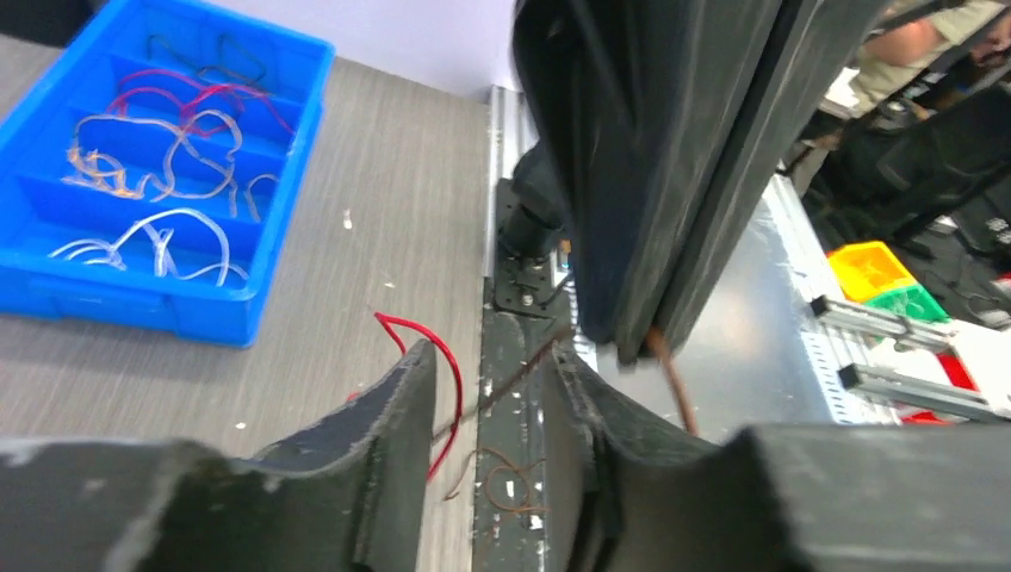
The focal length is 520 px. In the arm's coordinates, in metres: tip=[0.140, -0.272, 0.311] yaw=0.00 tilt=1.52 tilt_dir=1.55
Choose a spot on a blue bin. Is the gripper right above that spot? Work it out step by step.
Blue bin: at (75, 197)
Spot straight below the gripper: (494, 350)
Gap right in the image ≈ -0.263 m
Gap up in the image ≈ 0.224 m
Image right, in the arm's axes = (cos(yaw), sin(yaw)) = (cos(0.00), sin(0.00)) = (1.000, 0.000)
Image up, in the arm's axes = (-sin(yaw), cos(yaw)) = (0.000, 1.000)
Move = gap right × image right + gap up × image up = -0.263 × (1.000, 0.000) + 0.224 × (0.000, 1.000) = (-0.263, 0.224) m
Goal = tip + move = (0.140, -0.272) + (-0.263, 0.224) = (-0.123, -0.048) m
Length of the move = √((-0.263)² + 0.224²) = 0.345 m
Lined up (within 0.02 m)? 0.345 ≥ 0.02, so no
